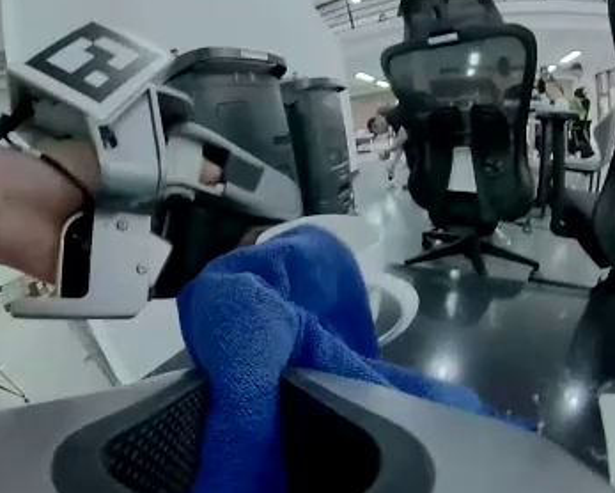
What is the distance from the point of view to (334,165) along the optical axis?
1603 mm

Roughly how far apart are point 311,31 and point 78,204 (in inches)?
131.66

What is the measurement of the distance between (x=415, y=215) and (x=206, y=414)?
216.6 cm

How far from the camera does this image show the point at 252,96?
86.9 cm

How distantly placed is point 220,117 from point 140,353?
0.73 meters

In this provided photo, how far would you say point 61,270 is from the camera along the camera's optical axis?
0.283 feet

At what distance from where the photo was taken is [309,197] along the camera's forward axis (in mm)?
1559

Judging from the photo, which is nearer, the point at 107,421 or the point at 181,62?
the point at 107,421

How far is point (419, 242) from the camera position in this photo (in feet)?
5.38

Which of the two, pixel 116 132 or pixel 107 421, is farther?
pixel 116 132

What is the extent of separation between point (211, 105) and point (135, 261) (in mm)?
821

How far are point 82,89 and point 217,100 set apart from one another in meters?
0.81

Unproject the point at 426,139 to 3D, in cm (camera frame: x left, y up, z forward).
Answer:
(-46.9, 40.7, 98.7)

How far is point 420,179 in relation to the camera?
106.6cm

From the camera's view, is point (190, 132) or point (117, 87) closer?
point (117, 87)

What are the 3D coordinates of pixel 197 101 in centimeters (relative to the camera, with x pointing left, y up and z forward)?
(32.4, 45.2, 71.6)

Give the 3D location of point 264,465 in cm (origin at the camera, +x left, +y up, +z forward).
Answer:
(1.3, -8.5, 8.7)

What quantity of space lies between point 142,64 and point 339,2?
236.61 inches

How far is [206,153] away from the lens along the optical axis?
5.55 inches

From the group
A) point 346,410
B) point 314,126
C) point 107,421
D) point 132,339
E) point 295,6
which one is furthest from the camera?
point 295,6

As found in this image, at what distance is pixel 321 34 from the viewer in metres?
2.70

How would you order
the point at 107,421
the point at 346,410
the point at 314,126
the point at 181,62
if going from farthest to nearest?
the point at 314,126
the point at 181,62
the point at 346,410
the point at 107,421

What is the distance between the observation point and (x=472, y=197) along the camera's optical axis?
2.978ft
